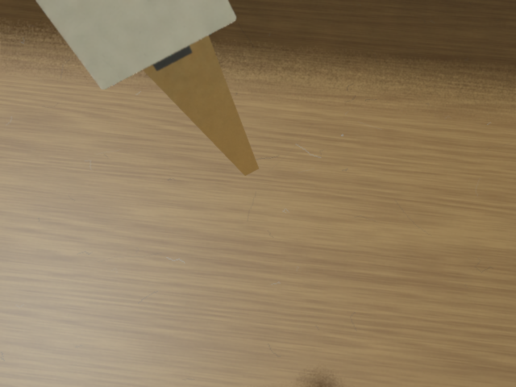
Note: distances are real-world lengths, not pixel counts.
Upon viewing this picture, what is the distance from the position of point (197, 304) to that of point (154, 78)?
22.3 cm

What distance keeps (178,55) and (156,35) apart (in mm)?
13

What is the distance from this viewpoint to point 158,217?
19.64 inches

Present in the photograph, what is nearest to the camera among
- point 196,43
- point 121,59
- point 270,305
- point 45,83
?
point 121,59

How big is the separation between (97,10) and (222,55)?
39.3 centimetres

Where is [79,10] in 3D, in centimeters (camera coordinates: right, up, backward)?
(-4.8, 4.9, -20.9)

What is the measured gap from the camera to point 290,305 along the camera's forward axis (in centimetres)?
45.9

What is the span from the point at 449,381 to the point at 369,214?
0.12m

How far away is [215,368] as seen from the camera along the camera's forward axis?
43.3 centimetres

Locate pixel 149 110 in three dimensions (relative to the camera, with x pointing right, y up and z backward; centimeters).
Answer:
(-7.7, 5.9, -56.0)

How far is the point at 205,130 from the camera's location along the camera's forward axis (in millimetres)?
293

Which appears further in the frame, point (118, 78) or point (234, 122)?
point (234, 122)

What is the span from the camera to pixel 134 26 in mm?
218

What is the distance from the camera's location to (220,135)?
30.0cm

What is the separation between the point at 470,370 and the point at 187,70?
10.31 inches

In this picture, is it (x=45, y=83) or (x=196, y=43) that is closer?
(x=196, y=43)

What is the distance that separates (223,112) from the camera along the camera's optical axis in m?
0.29

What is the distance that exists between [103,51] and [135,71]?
0.01 m

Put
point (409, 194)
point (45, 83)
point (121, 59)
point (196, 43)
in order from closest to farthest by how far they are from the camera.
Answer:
point (121, 59)
point (196, 43)
point (409, 194)
point (45, 83)

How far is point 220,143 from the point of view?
0.30m

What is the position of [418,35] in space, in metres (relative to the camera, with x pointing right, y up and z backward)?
(0.126, 0.125, -0.618)

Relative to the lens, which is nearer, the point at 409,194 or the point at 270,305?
the point at 270,305

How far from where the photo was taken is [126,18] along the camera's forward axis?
0.706 ft
